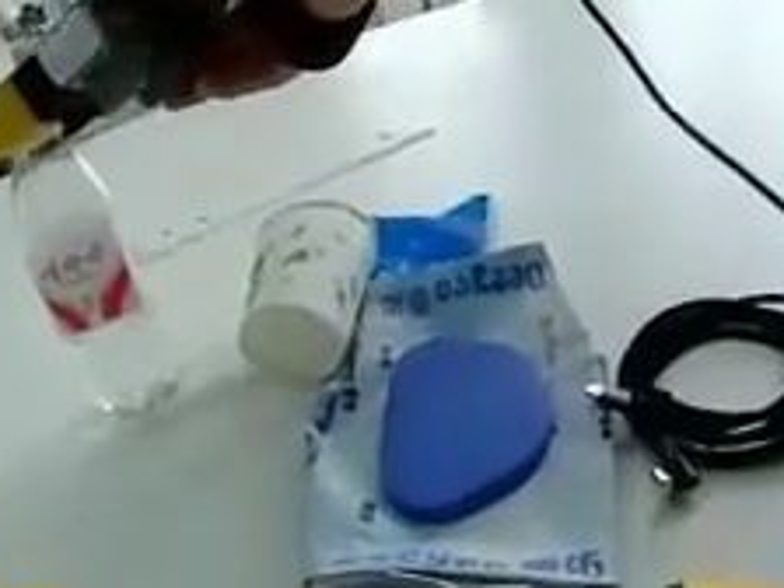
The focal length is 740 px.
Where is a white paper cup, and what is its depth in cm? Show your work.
Position in the image: (313, 246)
Edges: (286, 375), (324, 200)
Size in the image = √((324 − 286)² + (375 − 200)²) = 179 px
Physical size ≈ 9.7 cm
Depth = focal length × physical size / size in the image = 740 × 9.7 / 179 = 40.1 cm
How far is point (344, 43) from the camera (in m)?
0.297
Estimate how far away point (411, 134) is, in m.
0.701
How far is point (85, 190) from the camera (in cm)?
33.6
